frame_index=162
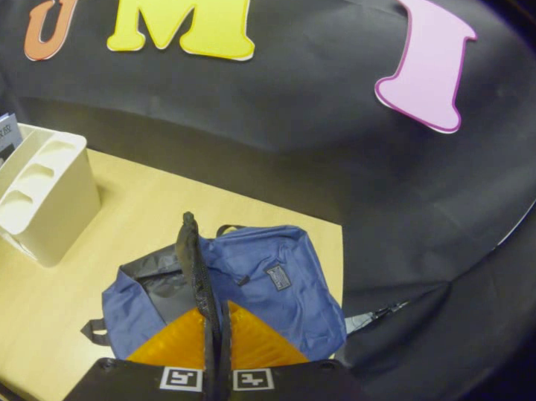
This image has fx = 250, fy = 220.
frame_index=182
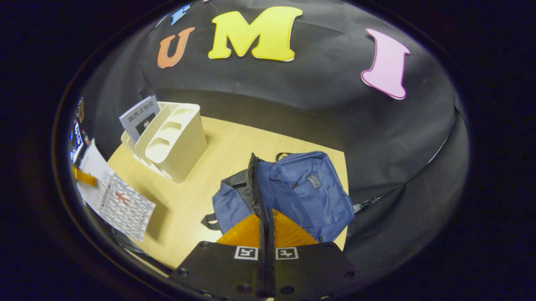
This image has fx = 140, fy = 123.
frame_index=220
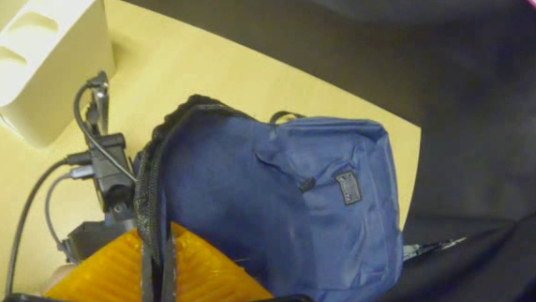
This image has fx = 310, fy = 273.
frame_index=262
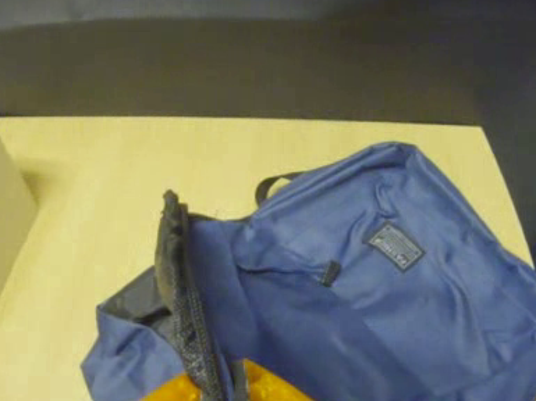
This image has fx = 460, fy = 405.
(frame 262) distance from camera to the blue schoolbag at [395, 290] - 399mm
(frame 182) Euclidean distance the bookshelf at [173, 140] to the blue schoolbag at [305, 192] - 422mm
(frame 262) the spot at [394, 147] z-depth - 457mm
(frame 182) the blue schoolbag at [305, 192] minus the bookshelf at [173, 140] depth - 78mm
